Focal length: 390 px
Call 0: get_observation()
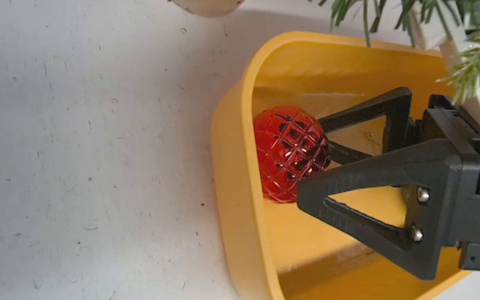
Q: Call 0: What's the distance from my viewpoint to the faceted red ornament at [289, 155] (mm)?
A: 227
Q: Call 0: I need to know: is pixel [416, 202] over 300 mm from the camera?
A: No.
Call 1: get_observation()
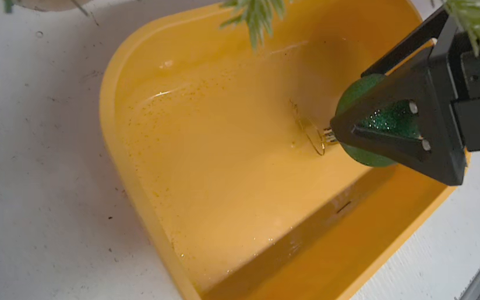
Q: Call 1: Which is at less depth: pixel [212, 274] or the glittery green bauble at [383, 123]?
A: glittery green bauble at [383, 123]
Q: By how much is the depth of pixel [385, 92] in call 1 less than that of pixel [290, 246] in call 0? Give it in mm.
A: 93
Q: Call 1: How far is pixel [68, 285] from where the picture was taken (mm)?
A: 224
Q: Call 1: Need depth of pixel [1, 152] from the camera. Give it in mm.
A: 222
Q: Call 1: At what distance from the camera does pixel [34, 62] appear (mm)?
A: 235
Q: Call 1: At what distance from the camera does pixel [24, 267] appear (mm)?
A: 218
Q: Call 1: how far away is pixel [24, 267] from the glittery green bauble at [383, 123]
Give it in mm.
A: 196
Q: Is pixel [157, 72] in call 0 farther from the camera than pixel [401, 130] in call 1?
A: Yes.
